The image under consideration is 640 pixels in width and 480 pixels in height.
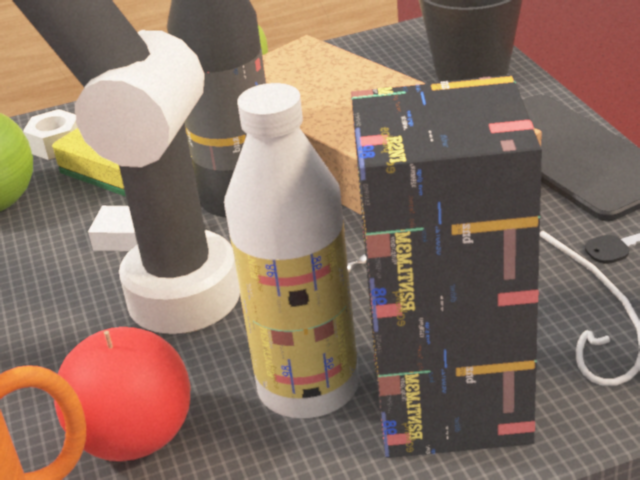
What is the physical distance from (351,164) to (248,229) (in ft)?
0.713

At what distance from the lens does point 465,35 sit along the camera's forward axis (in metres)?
0.865

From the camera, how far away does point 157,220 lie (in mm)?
646

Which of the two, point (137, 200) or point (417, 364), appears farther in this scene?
point (137, 200)

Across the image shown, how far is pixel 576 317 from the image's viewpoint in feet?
2.164

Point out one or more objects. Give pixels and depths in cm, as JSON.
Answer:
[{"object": "phone", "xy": [585, 160], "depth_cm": 78.3}, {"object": "nut", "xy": [48, 131], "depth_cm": 86.8}]

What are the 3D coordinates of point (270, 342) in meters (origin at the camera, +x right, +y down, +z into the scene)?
(-0.026, 0.054, 0.585)

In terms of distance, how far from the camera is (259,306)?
0.573 meters

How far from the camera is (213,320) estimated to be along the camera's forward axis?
681mm

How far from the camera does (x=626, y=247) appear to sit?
70.5 centimetres

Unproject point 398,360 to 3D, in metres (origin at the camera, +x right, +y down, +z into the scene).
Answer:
(0.039, 0.059, 0.542)

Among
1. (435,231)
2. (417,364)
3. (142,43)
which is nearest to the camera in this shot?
(435,231)

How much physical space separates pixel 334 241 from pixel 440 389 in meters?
0.092

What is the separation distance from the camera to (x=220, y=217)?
783mm

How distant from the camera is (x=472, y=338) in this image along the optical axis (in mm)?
536

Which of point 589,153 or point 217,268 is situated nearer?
point 217,268

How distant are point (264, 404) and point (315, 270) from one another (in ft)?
0.352

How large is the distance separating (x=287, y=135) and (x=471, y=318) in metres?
0.125
